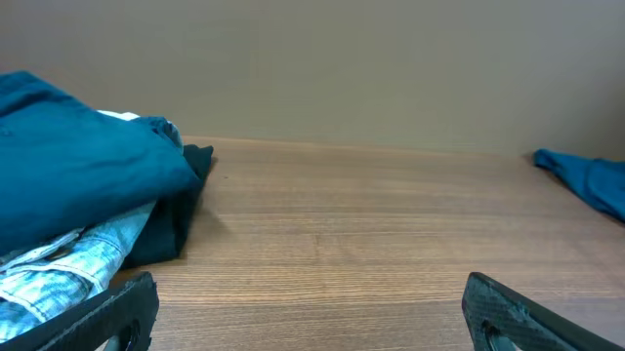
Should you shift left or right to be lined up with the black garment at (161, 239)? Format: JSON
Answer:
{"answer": "left"}
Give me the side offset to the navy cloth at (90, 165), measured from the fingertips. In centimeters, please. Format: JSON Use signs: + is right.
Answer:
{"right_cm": -19.7}
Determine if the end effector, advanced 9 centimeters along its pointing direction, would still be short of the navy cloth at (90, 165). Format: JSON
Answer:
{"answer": true}
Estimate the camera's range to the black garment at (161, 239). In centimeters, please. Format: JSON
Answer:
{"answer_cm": 31.4}
